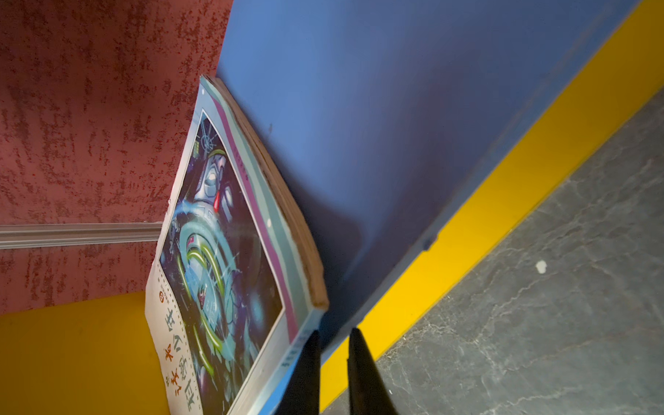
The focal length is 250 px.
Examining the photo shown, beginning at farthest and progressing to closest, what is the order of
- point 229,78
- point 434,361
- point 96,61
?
point 96,61 > point 434,361 > point 229,78

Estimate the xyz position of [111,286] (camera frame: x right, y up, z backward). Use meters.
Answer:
(-0.496, -0.166, -0.552)

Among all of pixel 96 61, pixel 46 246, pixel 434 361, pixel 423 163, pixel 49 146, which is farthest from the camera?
pixel 46 246

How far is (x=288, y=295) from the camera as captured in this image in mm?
99

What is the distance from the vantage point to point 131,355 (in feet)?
0.820

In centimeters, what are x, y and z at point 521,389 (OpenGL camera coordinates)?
(12.7, -11.4, -16.8)

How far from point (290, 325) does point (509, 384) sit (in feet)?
0.567

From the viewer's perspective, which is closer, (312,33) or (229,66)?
(312,33)

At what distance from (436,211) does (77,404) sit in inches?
12.75

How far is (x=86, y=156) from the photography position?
376 millimetres

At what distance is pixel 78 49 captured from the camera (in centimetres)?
24.9

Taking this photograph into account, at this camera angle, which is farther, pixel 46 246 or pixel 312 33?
pixel 46 246

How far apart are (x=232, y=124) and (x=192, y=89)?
0.814 feet

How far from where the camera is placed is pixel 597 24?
0.048 meters

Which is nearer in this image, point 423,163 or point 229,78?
point 423,163

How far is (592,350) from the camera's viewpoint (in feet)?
0.474

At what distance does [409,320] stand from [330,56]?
20.4cm

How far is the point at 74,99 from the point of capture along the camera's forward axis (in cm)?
29.3

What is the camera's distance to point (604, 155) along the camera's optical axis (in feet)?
0.467

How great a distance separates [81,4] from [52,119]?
0.550ft

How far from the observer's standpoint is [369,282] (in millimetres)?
85

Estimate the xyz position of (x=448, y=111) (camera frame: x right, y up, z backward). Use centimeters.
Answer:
(3.2, 2.5, -6.7)

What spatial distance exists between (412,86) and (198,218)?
178 millimetres
